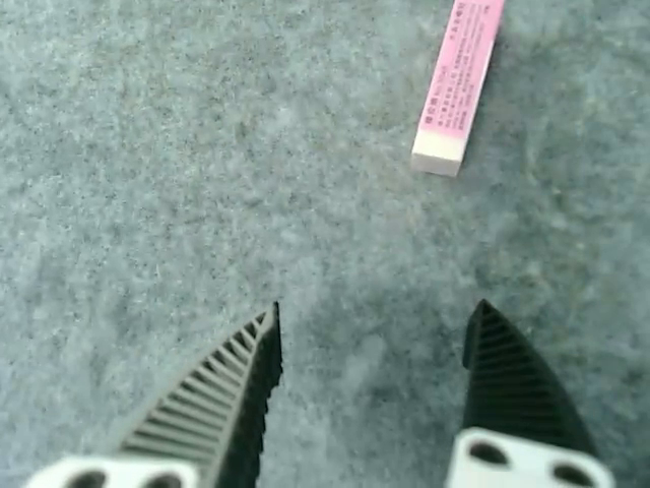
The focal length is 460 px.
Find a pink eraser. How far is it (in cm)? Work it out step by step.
Position in the image: (460, 81)
Endpoints: (431, 76), (481, 91)
Size in pixels = sqrt((481 - 431)^2 + (91 - 76)^2) = 52 px
True size ≈ 1.5 cm
Distance from the camera = focal length * true size / size in pixels = 460 * 1.5 / 52 = 13.3 cm
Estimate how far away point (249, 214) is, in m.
0.155
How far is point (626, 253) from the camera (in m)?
0.132
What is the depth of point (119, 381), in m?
0.152
